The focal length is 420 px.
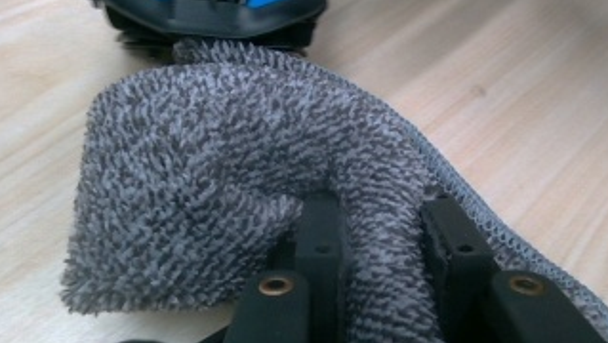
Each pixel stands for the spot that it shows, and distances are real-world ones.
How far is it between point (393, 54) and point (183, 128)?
101mm

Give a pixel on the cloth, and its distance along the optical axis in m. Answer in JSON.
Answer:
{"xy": [208, 157], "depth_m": 0.088}

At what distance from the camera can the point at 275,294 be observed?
0.067m

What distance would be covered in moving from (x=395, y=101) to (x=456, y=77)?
3.0cm

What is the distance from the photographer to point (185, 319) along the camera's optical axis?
0.332 feet

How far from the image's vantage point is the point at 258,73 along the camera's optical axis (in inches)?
3.85

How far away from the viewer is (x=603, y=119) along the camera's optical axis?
0.533 feet

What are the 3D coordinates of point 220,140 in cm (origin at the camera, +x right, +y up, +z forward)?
(-1.8, 0.7, 9.0)

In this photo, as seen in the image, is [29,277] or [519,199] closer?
[29,277]

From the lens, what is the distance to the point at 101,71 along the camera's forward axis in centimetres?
14.3

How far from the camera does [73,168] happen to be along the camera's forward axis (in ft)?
0.422

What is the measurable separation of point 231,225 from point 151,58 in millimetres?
88

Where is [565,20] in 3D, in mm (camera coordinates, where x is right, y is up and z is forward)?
(119, 69, 183)

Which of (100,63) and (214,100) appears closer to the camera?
(214,100)

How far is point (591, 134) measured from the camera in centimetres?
15.9

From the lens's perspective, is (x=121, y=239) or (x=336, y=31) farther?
(x=336, y=31)

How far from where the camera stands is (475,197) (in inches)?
4.36

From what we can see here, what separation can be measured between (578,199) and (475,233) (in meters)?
0.097
